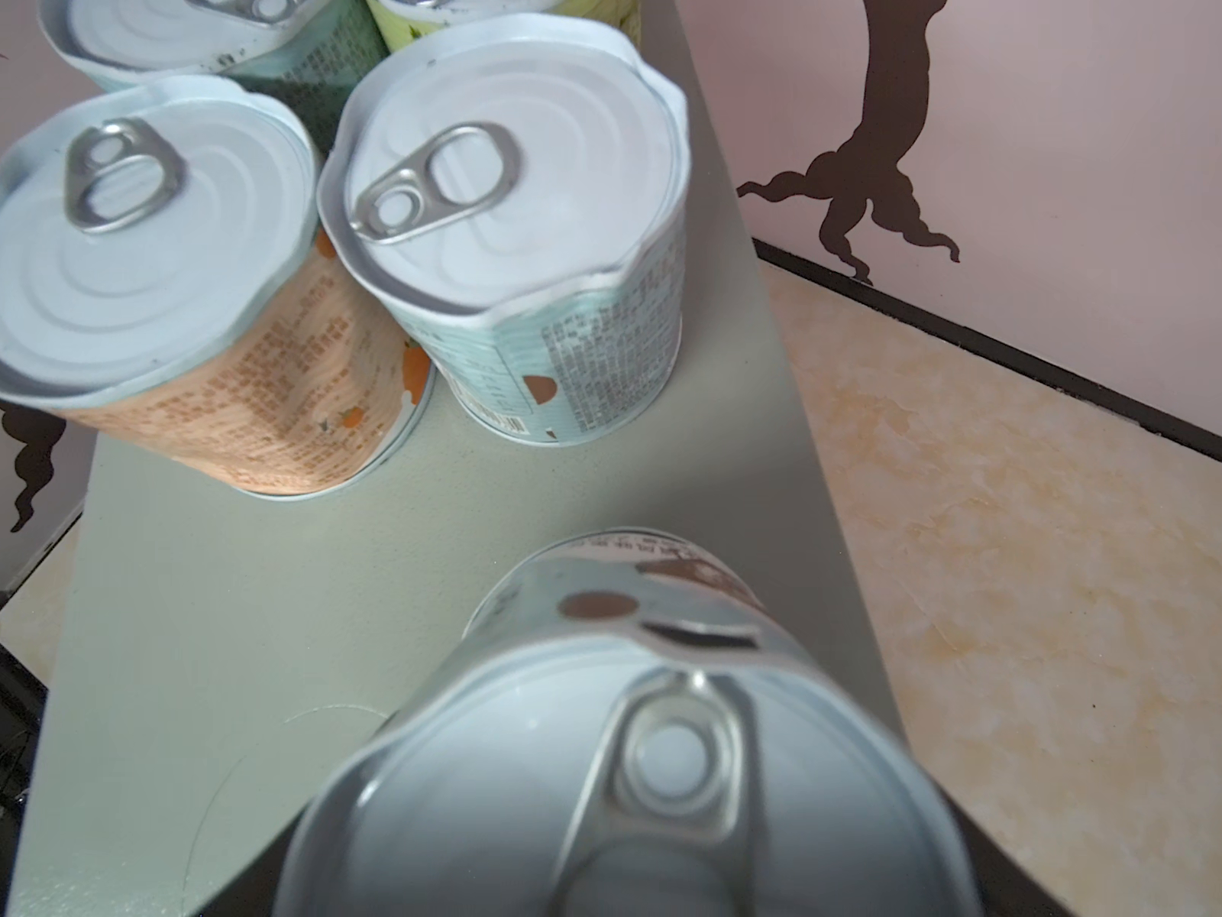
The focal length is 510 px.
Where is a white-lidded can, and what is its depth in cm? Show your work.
Position in the image: (145, 297)
Edge pixels: (136, 442), (266, 97)
Size in pixels = √((266 - 136)² + (442 - 97)²) = 369 px
True size ≈ 7.4 cm
Distance from the camera = focal length · true size / size in pixels = 510 · 7.4 / 369 = 10.2 cm
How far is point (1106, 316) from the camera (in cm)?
48.8
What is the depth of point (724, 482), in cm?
14.1
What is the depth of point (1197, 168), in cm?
37.4
